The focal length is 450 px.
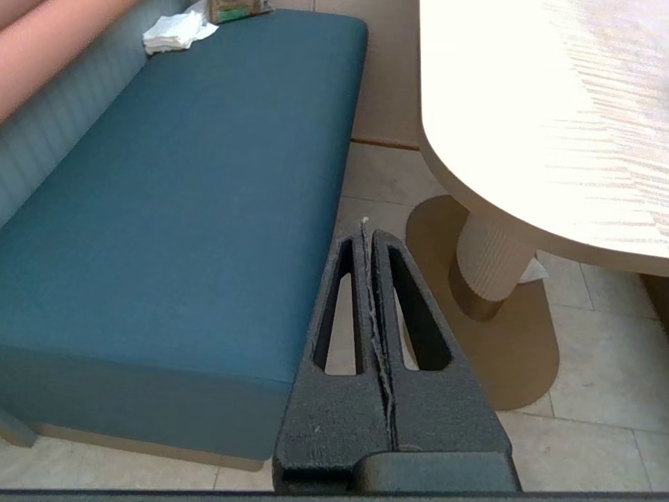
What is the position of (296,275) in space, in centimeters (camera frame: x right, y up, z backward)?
(-5.4, -3.6, -64.0)

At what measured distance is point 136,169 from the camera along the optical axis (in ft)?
2.520

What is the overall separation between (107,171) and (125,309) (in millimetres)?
303

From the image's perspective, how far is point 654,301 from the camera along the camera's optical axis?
1281mm

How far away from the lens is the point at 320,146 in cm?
85.3

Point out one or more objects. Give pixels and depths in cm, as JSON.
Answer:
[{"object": "table pedestal", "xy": [493, 261], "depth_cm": 101.6}]

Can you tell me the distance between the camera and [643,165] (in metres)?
0.409

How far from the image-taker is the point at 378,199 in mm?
1486

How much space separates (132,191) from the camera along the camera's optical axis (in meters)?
0.728

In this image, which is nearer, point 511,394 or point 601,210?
point 601,210

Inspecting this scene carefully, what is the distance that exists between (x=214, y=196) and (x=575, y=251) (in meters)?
0.553

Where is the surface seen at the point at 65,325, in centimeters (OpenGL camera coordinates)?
(-33.3, -9.3, -54.9)

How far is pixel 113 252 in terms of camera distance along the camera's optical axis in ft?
2.089

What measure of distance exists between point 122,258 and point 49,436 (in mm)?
487

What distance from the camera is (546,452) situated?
0.985 meters

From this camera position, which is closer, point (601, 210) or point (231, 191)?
point (601, 210)

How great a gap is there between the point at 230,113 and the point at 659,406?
1.181 m

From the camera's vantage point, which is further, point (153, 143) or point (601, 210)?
point (153, 143)
